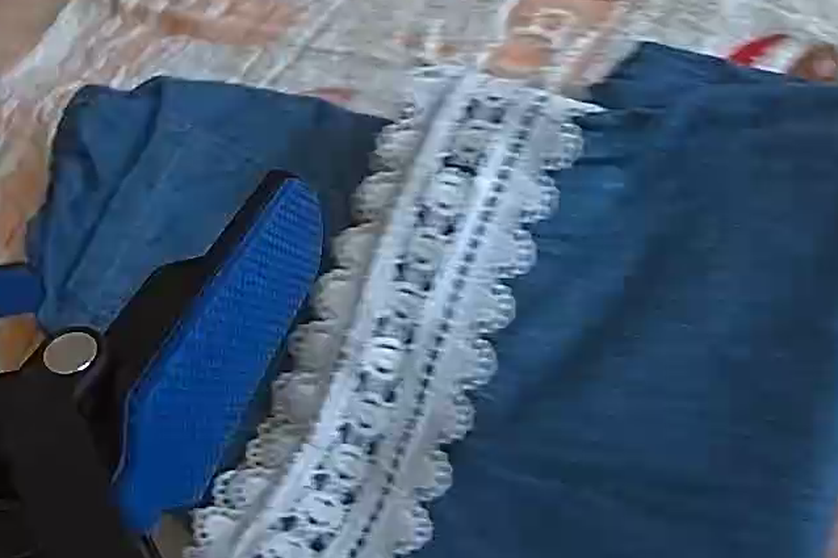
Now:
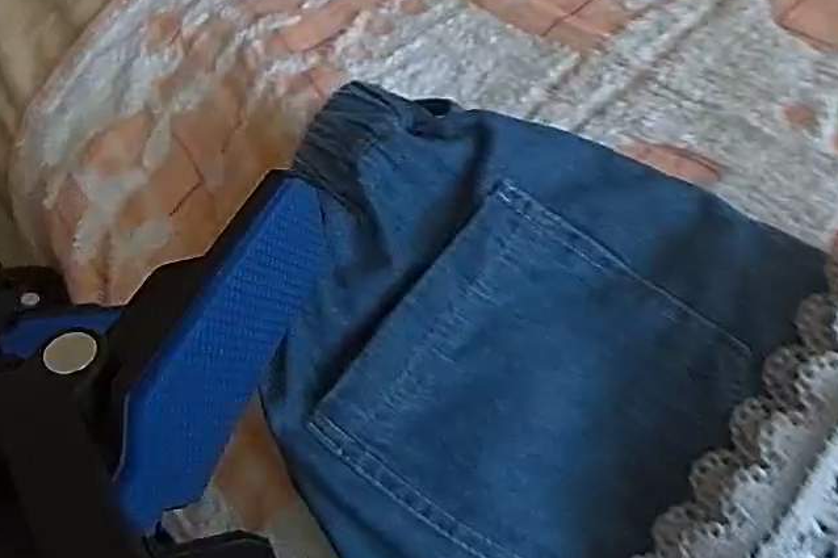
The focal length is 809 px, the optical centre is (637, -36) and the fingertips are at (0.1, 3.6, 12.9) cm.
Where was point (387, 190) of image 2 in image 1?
[99, 139]
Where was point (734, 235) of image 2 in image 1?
[337, 123]
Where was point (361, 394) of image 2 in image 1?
[88, 283]
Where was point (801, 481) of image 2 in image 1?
[366, 272]
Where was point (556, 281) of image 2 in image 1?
[214, 178]
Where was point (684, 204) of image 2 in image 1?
[304, 111]
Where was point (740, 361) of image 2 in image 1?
[343, 209]
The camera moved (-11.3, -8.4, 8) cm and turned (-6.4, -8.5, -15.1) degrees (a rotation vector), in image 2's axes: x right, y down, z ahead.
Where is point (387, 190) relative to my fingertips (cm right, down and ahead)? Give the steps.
In image 1: (99, 139)
Lens distortion: large, but it has little effect on this depth
Without the rotation = (99, 139) rotated by (6.4, 8.5, 15.1) degrees = (247, -81)
Disparity in y = -81 - 190 = -271 px
Pixels from centre = -81 - (-36) = -45 px
Depth = (focal length * move down - pixels from centre * move ahead) / disparity = (809 * (-8.4) - (-45) * 8) / (-271) = (-6795.6 - (-360)) / (-271) = -6435.6 / (-271) = 23.7 cm
Right of the camera: about -7.8 cm
Down from the camera: about 7.1 cm
Offset = (right, down, depth) - fingertips = (-7.8, 7.1, 23.7) - (0.1, 3.6, 12.9) = (-7.9, 3.5, 10.8) cm
Between the fingers? no
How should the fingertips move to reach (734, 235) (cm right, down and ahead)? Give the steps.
In image 1: (337, 123)
Lens distortion: too large to triangulate
Depth by eye: about 24.5 cm
Right of the camera: about 3.1 cm
Down from the camera: about 8.6 cm
Offset = (right, down, depth) - fingertips = (3.1, 8.6, 24.5) - (0.1, 3.6, 12.9) = (3.0, 5.0, 11.6) cm
Between the fingers? no
